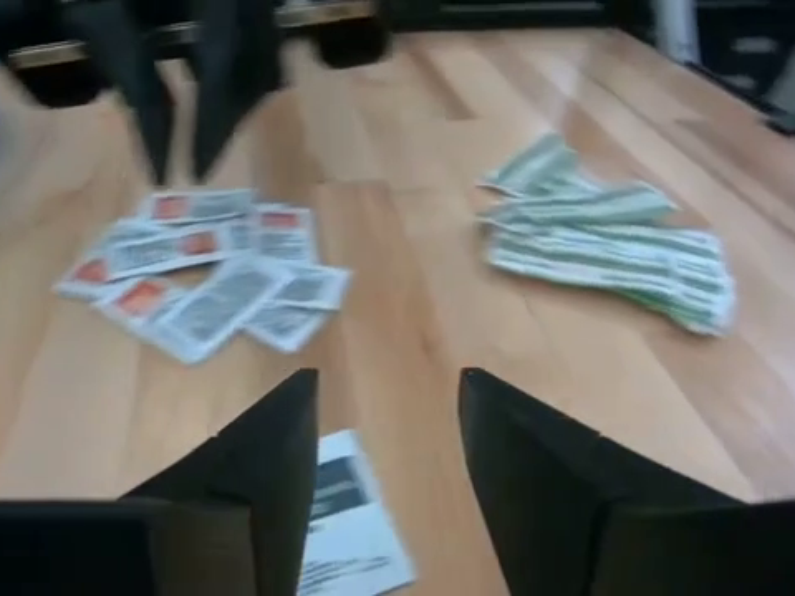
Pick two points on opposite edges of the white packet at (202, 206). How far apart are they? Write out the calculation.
Real size ~ 6.5 cm
Edge pixels: (138, 210), (252, 204)
Size in pixels = sqrt((252 - 138)**2 + (210 - 204)**2) = 114 px
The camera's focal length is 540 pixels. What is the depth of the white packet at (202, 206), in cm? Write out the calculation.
Distance from the camera = focal length * real size / size in pixels = 540 * 6.5 / 114 = 30.8 cm
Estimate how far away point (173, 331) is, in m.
0.232
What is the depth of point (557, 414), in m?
0.083
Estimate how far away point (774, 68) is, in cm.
62.7
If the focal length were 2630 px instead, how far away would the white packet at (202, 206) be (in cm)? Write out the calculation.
Distance from the camera = focal length * real size / size in pixels = 2630 * 6.5 / 114 = 150.0 cm
